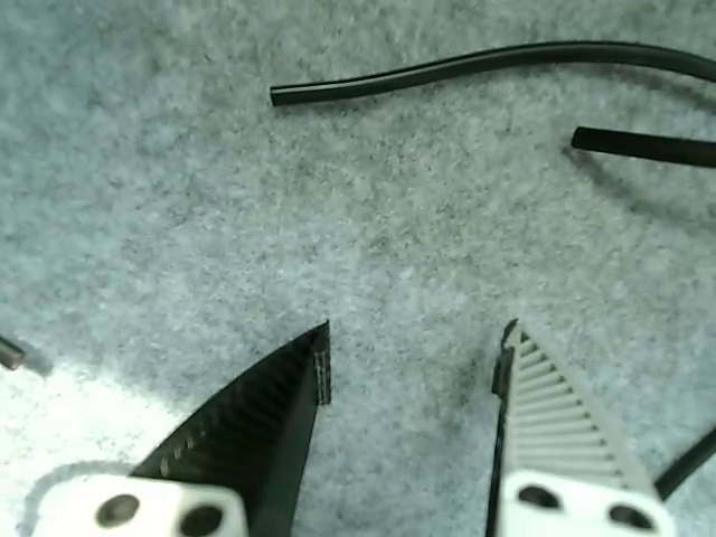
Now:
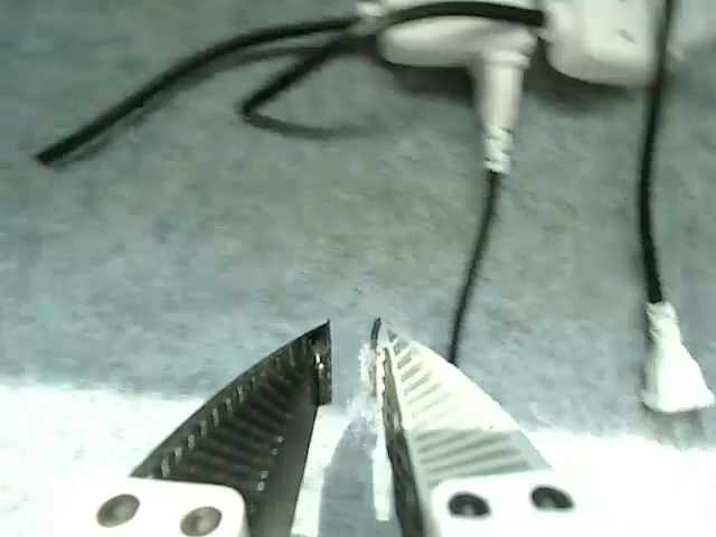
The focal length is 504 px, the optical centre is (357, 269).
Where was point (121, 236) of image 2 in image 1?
[331, 242]
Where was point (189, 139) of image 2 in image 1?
[478, 145]
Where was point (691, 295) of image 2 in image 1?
out of view
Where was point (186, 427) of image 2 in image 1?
on the gripper
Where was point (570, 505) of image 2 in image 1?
on the gripper
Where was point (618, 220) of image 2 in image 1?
out of view
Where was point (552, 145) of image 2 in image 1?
out of view
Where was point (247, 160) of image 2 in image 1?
[537, 205]
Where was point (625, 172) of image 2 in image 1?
out of view
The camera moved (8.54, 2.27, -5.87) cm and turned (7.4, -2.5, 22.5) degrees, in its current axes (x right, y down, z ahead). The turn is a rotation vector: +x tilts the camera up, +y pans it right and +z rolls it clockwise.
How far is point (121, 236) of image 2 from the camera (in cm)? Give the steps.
In image 1: (331, 242)
Lens distortion: small
Corrected for the turn = (331, 242) rotated by (-7.4, 2.5, -22.5) degrees = (357, 313)
Parallax in x = 357 − 121 = 236 px
Pixels from centre = 357 − 357 = 0 px
Depth = (focal length × move right − pixels from centre × move ahead) / parallax = (504 × 8.54 − 0 × (-5.87)) / 236 = (4304.16 − 0) / 236 = 4304.16 / 236 = 18.2 cm
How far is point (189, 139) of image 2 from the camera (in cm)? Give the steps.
In image 1: (478, 145)
Lens distortion: small
Corrected for the turn = (478, 145) rotated by (-7.4, 2.5, -22.5) degrees = (454, 170)
Parallax in x = 454 − 189 = 265 px
Pixels from centre = 454 − 357 = 97 px
Depth = (focal length × move right − pixels from centre × move ahead) / parallax = (504 × 8.54 − 97 × (-5.87)) / 265 = (4304.16 − (-569.39)) / 265 = 4873.55 / 265 = 18.4 cm
